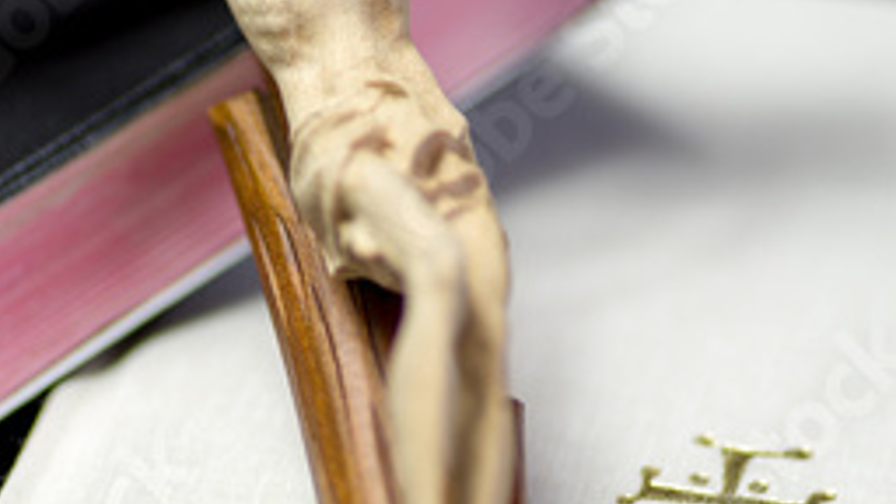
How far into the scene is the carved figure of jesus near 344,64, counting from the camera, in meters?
0.360

